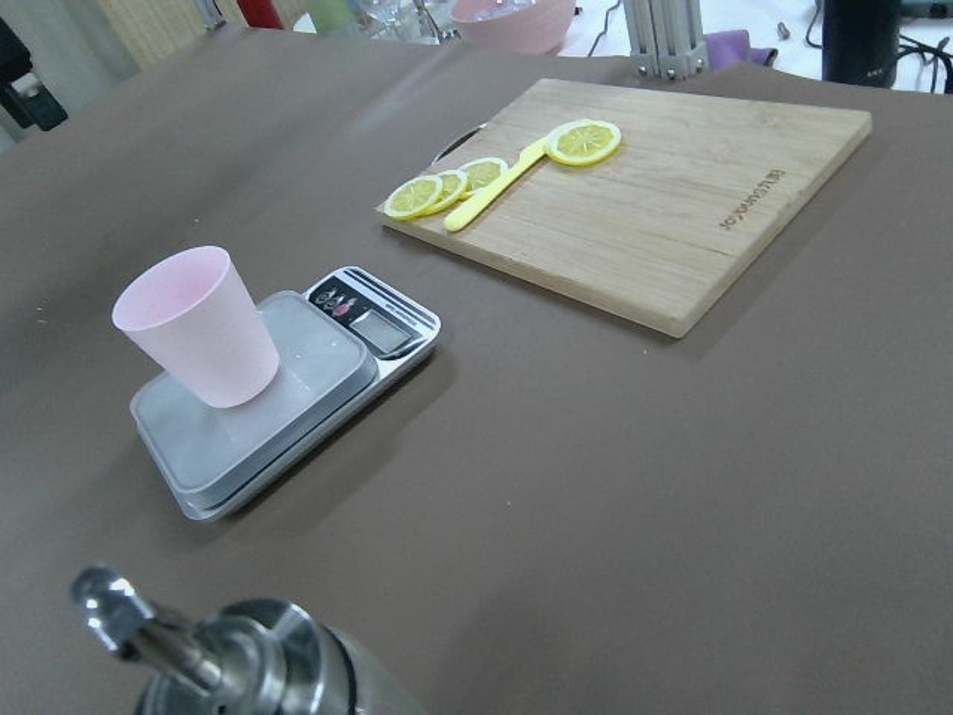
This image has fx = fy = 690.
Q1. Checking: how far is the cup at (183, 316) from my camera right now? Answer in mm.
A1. 384 millimeters

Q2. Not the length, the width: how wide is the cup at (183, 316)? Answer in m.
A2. 0.067 meters

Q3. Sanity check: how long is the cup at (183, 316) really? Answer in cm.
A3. 10.4 centimeters

